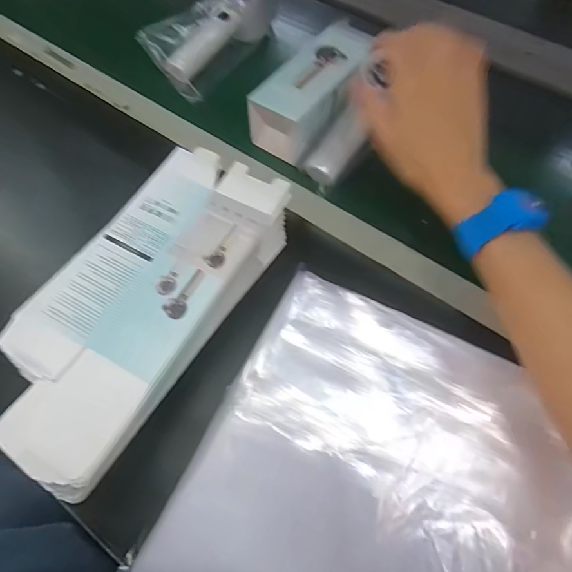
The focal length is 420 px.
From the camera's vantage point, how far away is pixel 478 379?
31.5 cm

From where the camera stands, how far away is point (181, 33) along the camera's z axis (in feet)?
1.59

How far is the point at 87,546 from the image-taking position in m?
0.28

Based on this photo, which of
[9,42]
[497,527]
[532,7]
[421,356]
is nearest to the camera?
[497,527]

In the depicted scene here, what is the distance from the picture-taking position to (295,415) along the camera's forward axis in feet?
0.94

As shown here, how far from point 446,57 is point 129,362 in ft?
1.07

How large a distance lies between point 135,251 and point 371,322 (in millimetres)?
197

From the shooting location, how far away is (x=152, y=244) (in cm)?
33.7

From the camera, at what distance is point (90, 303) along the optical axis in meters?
0.32

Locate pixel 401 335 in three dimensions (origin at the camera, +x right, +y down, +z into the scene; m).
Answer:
(0.092, 0.039, 0.335)

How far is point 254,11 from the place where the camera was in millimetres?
504

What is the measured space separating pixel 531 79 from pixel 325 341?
1.607ft

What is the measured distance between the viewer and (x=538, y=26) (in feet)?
2.02

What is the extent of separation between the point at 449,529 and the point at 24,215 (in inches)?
27.79

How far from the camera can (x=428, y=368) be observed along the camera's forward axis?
0.32m

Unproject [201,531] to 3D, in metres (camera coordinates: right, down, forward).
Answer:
(-0.055, 0.160, 0.274)

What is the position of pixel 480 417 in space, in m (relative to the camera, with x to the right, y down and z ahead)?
(0.134, 0.090, 0.290)

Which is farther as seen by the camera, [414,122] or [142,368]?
[414,122]

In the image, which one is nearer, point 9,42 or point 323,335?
point 323,335

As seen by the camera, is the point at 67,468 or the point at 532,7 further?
the point at 532,7

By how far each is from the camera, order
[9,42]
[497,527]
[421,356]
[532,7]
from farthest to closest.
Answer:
[532,7] > [9,42] > [421,356] > [497,527]

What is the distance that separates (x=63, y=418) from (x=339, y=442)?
0.18m

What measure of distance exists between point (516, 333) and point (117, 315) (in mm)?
272
